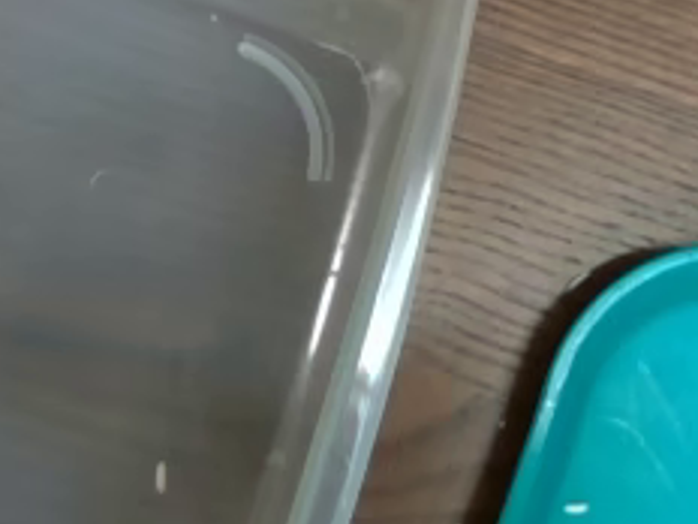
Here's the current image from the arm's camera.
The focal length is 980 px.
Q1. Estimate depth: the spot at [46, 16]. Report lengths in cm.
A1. 25.2

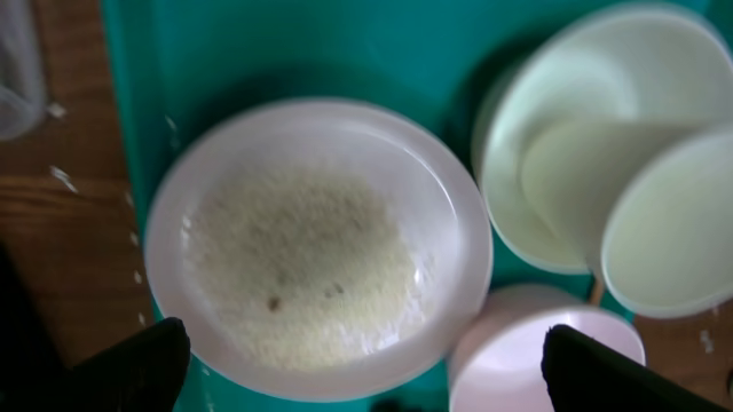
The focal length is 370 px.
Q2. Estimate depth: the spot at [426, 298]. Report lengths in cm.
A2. 23.6

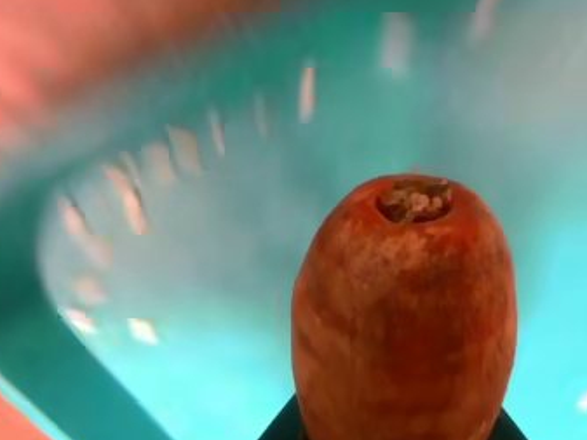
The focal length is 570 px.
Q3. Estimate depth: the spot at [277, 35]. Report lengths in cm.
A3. 11.8

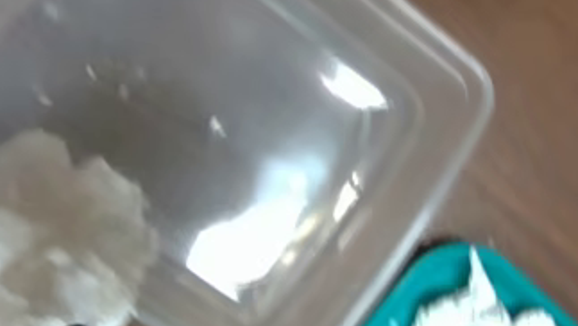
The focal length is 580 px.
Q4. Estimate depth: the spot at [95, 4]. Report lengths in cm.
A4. 34.3

